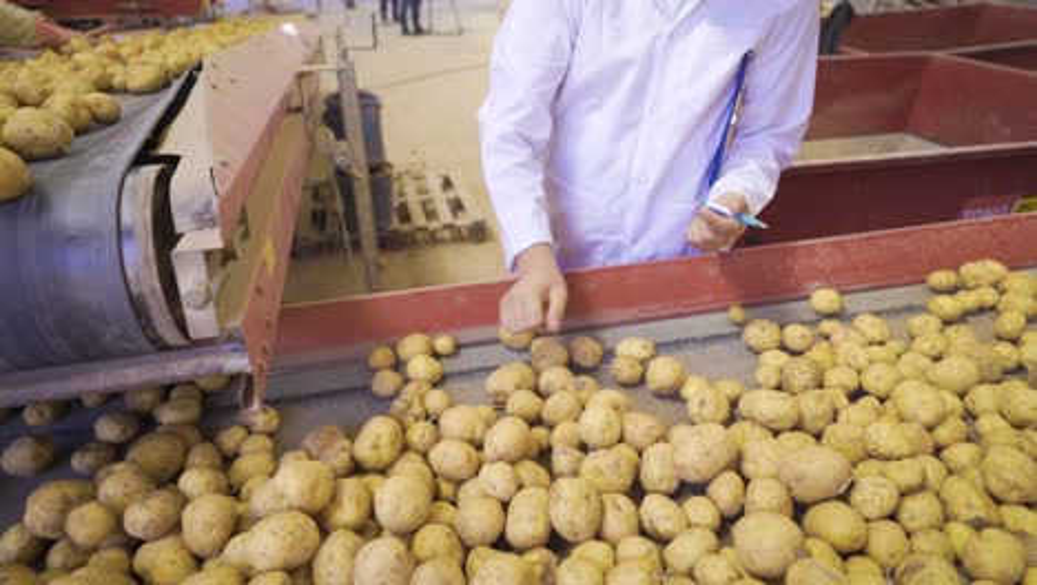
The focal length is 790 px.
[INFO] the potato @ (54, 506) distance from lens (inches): 30.7
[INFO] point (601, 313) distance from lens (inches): 40.6
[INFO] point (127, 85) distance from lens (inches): 44.7
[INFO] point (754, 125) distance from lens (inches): 44.4
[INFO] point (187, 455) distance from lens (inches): 33.7
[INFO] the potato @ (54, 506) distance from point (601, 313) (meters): 0.648
